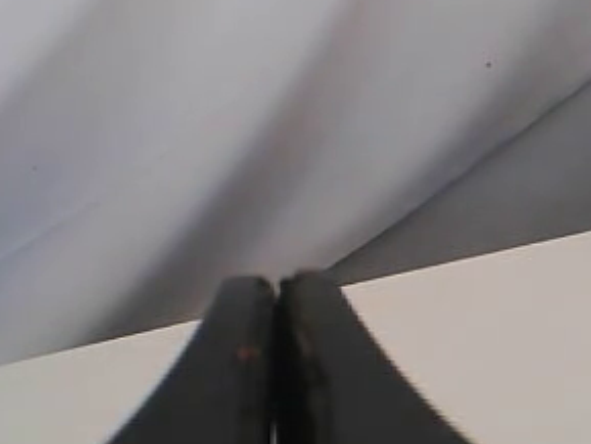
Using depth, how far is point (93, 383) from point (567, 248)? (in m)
0.260 meters.
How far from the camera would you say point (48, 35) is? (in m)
0.649 meters.
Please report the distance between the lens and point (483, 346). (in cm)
47.0 centimeters.
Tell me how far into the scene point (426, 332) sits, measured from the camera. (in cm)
49.5 centimeters.
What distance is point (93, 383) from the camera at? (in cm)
54.2 centimeters.
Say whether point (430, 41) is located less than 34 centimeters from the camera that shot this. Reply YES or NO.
NO.
